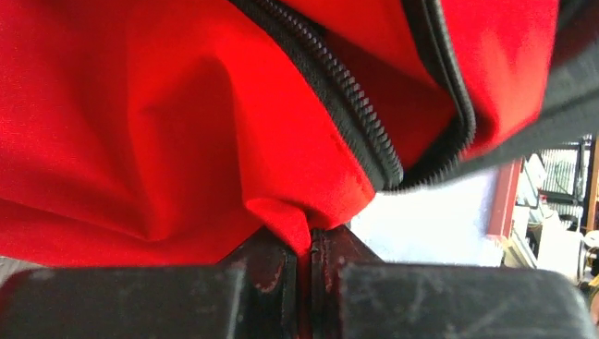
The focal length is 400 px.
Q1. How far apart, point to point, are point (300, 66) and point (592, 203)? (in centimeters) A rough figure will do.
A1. 258 centimeters

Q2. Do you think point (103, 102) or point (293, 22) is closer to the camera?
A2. point (293, 22)

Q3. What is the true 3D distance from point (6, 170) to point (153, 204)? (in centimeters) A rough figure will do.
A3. 4 centimeters

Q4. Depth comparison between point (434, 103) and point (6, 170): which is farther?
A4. point (6, 170)

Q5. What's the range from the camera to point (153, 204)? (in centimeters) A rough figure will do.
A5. 12 centimeters

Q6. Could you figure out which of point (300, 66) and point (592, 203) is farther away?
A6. point (592, 203)

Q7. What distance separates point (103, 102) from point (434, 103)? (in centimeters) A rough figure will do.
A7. 9 centimeters

